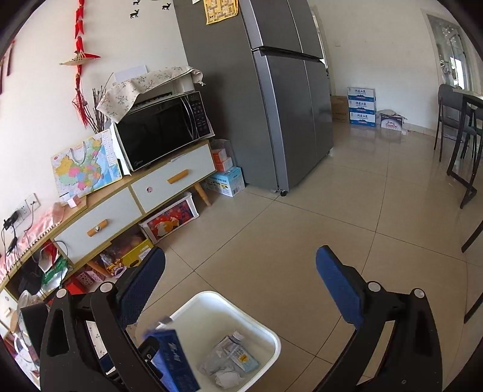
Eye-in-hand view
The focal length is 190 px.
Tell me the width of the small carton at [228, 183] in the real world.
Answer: Around 160 mm across.
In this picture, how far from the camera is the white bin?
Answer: Depth: 385 mm.
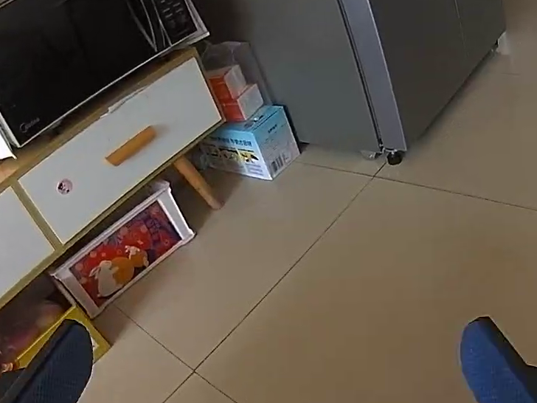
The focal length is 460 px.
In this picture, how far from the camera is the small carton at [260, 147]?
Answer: Depth: 1152 mm.
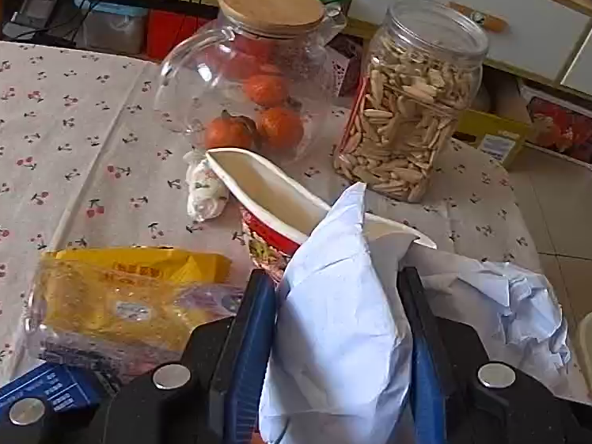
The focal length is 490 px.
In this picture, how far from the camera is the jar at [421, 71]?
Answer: Depth: 353 mm.
